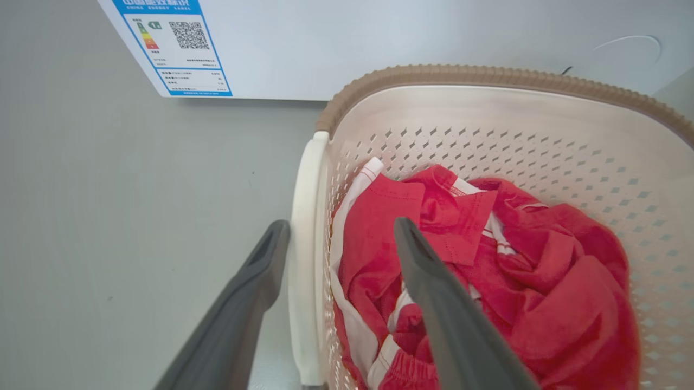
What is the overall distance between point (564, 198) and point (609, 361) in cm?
13.3

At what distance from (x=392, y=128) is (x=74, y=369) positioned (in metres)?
0.300

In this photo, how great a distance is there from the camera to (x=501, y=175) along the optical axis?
0.238m

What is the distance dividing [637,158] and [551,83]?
0.097 metres

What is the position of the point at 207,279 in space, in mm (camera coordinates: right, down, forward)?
(-121, 60, 222)

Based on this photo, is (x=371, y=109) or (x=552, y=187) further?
(x=552, y=187)

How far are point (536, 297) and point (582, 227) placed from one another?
3.24 inches

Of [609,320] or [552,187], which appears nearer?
[609,320]

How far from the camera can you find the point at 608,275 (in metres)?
0.183

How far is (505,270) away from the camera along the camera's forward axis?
0.672 ft

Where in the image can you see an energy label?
(175, 45)

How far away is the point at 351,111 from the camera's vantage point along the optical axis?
14.5 centimetres

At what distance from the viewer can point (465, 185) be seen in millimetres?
233

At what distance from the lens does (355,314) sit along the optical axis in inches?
7.64

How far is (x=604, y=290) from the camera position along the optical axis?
173 millimetres

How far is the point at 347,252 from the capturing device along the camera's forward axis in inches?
7.89

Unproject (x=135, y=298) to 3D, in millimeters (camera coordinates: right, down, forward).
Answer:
(-175, 74, 208)
